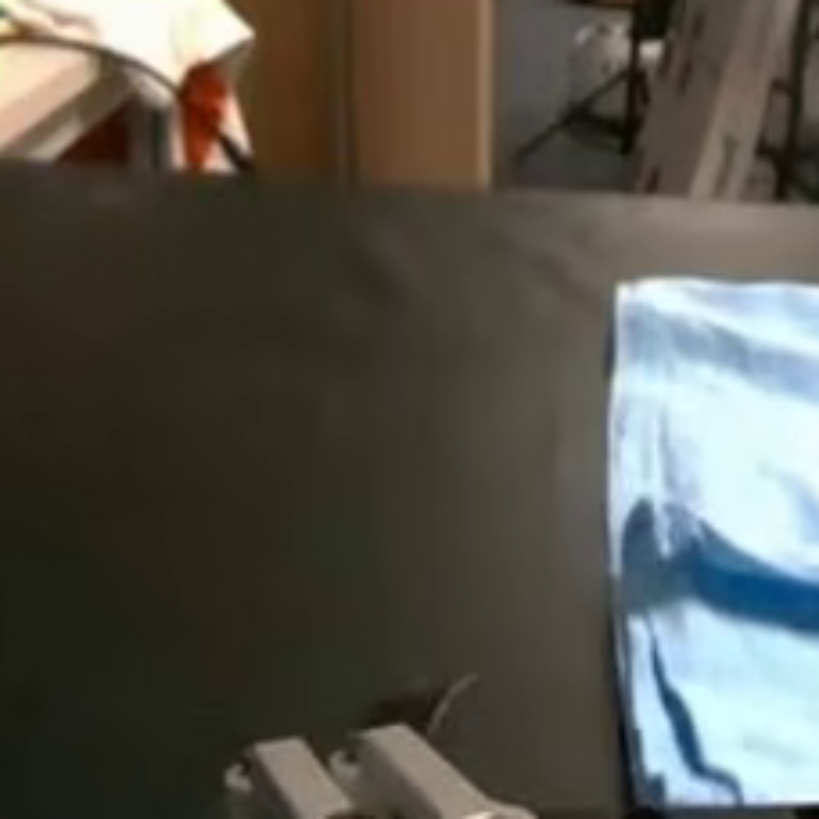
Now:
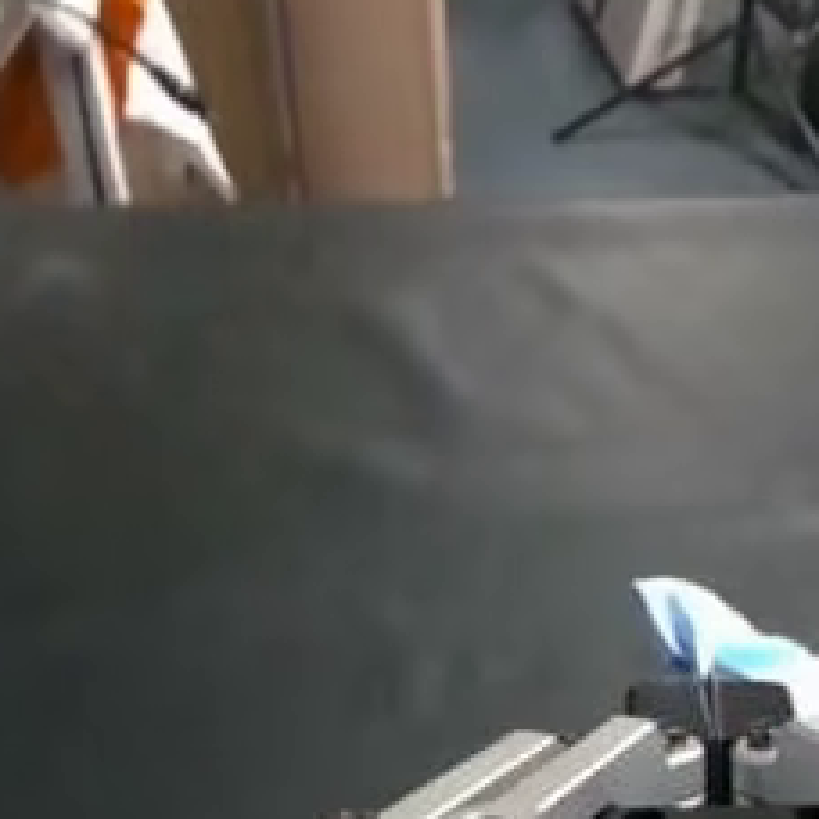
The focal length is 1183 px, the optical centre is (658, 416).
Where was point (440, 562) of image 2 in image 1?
[372, 370]
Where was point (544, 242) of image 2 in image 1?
[506, 211]
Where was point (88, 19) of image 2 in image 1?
[171, 87]
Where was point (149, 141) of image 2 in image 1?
hidden
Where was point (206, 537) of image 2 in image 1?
[194, 342]
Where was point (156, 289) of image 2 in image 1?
[187, 214]
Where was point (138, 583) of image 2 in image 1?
[135, 362]
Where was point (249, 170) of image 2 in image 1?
hidden
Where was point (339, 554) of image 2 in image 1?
[294, 360]
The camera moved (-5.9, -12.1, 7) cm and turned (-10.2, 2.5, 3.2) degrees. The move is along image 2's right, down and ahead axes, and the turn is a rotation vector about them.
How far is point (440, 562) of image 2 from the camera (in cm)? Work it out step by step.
Match in image 1: (372, 370)
Lens distortion: small
With the camera's turn undone = (372, 370) rotated by (10.2, -2.5, -3.2) degrees = (301, 172)
Disparity in y = 172 - 562 = -390 px
Pixels from centre = 172 - 416 = -244 px
Depth = (focal length · move down - pixels from centre · move ahead) / disparity = (1183 · (-12.1) - (-244) · 7) / (-390) = (-14314.3 - (-1708)) / (-390) = -12606.3 / (-390) = 32.3 cm
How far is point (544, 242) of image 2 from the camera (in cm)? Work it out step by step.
Match in image 1: (506, 211)
Lens distortion: small
With the camera's turn undone = (506, 211) rotated by (10.2, -2.5, -3.2) degrees = (426, -6)
Disparity in y = -6 - 242 = -248 px
Pixels from centre = -6 - 416 = -422 px
Depth = (focal length · move down - pixels from centre · move ahead) / disparity = (1183 · (-12.1) - (-422) · 7) / (-248) = (-14314.3 - (-2954)) / (-248) = -11360.3 / (-248) = 45.8 cm
